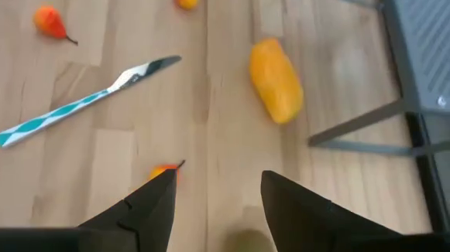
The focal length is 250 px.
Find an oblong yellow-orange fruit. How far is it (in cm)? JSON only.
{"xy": [273, 75], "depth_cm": 32.9}
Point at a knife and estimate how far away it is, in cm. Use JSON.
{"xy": [12, 135], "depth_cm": 25.2}
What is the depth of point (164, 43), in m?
0.34
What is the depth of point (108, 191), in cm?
27.5
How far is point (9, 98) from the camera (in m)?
0.27
